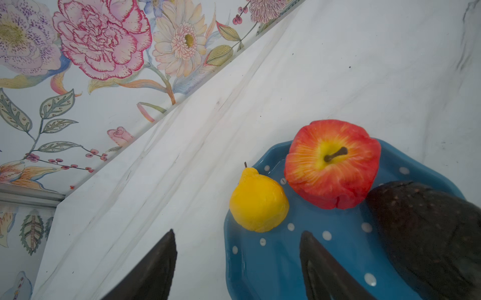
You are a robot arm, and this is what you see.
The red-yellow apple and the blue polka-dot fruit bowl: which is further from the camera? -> The blue polka-dot fruit bowl.
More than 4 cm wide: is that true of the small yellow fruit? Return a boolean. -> True
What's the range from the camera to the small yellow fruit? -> 14.2 cm.
